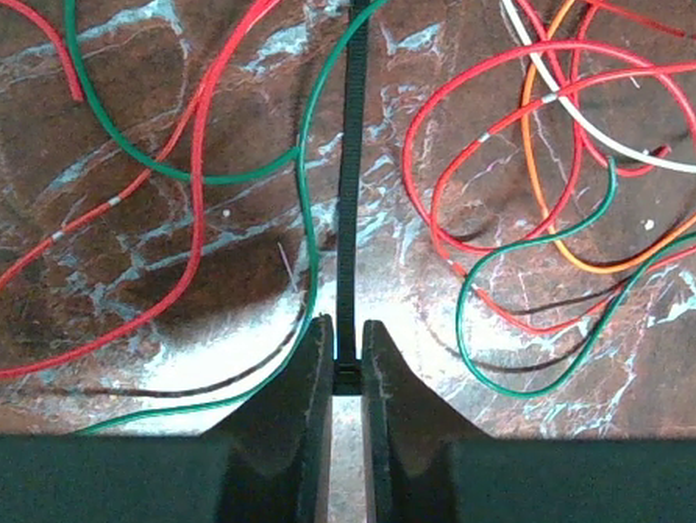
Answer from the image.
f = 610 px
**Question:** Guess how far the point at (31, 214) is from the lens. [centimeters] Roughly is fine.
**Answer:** 14 cm.

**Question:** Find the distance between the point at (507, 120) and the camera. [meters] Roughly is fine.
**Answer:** 0.17 m.

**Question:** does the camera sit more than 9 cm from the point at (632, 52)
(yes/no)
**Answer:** Yes.

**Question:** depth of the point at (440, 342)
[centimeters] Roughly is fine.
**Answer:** Roughly 18 cm.

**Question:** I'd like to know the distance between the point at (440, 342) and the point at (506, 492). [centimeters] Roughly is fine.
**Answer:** Approximately 15 cm.

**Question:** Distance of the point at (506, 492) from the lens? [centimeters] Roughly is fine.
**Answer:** Approximately 3 cm.

